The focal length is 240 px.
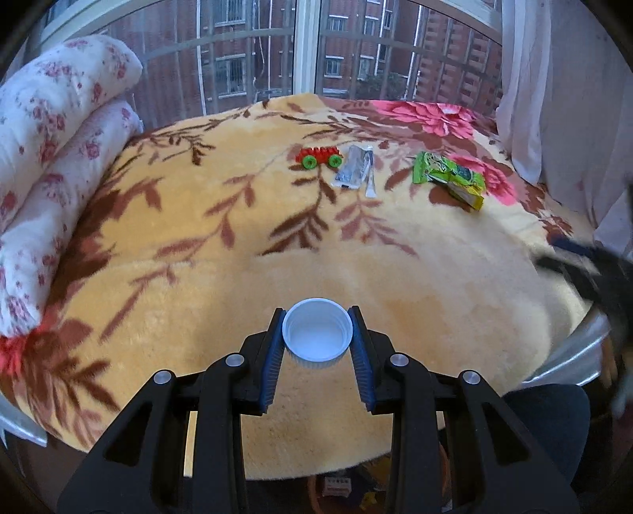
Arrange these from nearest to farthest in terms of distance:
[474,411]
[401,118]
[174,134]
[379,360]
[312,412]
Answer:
1. [474,411]
2. [379,360]
3. [312,412]
4. [174,134]
5. [401,118]

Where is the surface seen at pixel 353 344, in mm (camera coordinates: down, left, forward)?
(38, -15, 99)

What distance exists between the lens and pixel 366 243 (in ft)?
0.824

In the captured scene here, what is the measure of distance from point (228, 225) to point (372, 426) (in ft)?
0.785

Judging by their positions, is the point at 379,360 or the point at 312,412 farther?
the point at 312,412

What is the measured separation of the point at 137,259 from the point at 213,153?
0.747 ft

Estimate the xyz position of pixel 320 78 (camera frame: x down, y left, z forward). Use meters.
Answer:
(-0.491, -0.005, 0.538)

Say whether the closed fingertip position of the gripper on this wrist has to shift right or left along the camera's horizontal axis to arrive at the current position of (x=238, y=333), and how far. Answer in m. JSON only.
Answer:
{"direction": "left", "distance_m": 0.057}

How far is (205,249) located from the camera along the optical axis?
9.17 inches

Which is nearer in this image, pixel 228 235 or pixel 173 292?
pixel 173 292

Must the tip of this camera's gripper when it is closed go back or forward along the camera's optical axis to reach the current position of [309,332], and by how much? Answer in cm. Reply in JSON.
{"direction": "back", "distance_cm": 2.6}

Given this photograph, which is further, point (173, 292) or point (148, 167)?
point (148, 167)

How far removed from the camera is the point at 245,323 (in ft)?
0.553

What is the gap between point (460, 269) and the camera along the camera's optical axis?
21.7cm

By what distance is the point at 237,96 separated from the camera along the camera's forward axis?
0.590 m

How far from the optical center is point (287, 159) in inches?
13.64

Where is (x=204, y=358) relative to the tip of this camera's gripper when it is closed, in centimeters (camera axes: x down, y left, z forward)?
(3.6, 7.9, 1.5)

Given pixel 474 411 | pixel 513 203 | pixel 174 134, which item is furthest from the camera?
pixel 174 134

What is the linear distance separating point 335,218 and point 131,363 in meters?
0.254

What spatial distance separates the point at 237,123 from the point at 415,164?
1.199ft

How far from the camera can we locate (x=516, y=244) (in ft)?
0.873

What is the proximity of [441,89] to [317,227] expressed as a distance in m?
0.842

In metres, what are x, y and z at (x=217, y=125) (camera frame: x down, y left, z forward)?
(-0.285, 0.220, 0.440)

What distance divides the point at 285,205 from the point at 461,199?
0.281m

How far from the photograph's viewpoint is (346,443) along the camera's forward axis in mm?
126

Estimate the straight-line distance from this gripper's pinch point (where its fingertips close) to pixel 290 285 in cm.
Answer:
7.2

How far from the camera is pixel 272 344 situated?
88 mm
